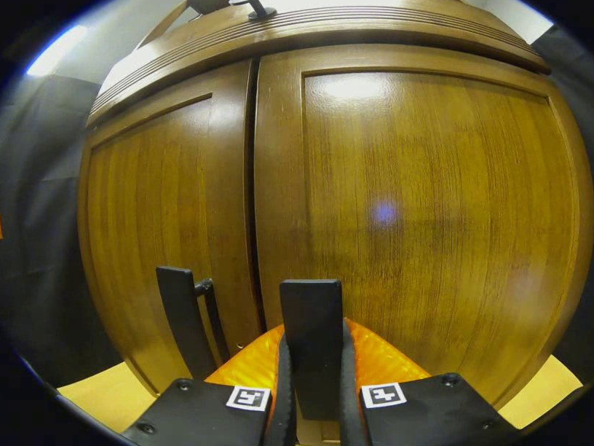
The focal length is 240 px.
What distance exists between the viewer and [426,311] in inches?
6.23

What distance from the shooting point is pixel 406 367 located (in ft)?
0.25

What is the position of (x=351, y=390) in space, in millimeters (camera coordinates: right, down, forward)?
(19, 71, 64)

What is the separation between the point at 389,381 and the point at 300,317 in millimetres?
57

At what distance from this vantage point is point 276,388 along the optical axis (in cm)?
7.0

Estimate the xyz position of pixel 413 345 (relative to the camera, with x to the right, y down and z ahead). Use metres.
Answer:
(0.099, 0.120, 0.157)

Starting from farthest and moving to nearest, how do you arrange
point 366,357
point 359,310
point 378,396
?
point 359,310 > point 366,357 > point 378,396

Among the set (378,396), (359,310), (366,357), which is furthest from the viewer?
(359,310)

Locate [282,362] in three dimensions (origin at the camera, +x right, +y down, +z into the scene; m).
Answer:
(-0.008, 0.075, 0.092)

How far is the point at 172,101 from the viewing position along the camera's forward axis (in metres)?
0.19

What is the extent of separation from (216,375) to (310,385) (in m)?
0.06

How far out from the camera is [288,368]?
3.43 inches

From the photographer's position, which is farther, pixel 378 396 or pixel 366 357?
pixel 366 357

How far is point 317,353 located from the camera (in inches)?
4.14

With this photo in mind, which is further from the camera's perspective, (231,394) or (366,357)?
(366,357)

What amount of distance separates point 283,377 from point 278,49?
10.69 inches

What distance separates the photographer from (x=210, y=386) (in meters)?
0.06

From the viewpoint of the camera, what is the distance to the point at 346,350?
0.325 ft

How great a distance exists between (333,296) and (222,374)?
69mm

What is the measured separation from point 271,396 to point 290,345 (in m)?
0.04

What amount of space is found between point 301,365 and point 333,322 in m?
0.03

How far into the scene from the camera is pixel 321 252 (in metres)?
0.17

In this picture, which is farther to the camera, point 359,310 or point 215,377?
point 359,310
